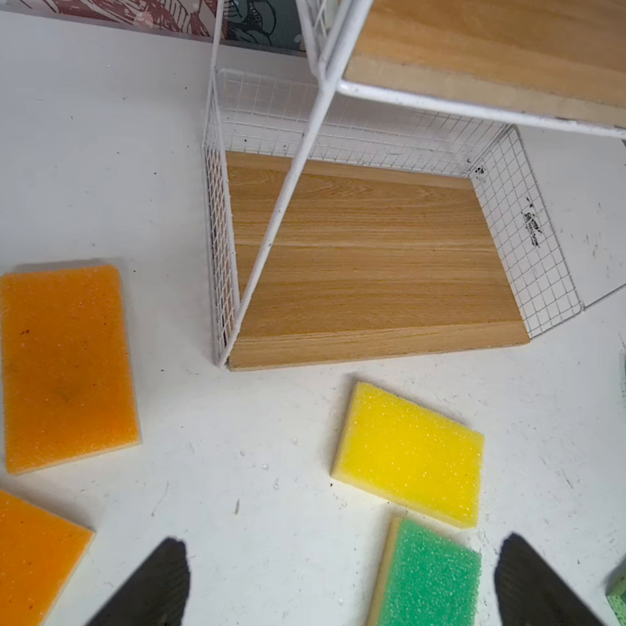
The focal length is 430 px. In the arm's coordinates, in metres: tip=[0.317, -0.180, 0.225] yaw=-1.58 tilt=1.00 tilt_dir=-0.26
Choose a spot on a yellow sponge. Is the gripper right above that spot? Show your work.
Yellow sponge: pixel (409, 453)
Where the gripper would land: (214, 555)
Error right in the picture ≈ 0.132 m
Error up in the picture ≈ 0.062 m
Picture right, in the arm's axes = (cos(yaw), sin(yaw)) = (cos(-1.58), sin(-1.58)) = (-0.009, -1.000)
Picture up, in the arm's axes = (-sin(yaw), cos(yaw)) = (1.000, -0.009)
Move = error right · picture right + error up · picture up = 0.132 · (-0.009, -1.000) + 0.062 · (1.000, -0.009) = (0.061, -0.133) m
Target = tip + move = (0.317, -0.180) + (0.061, -0.133) = (0.378, -0.313) m
Distance to move = √(0.061² + (-0.133)²) = 0.146 m
Lined up (within 0.02 m)? 0.146 ≥ 0.02, so no
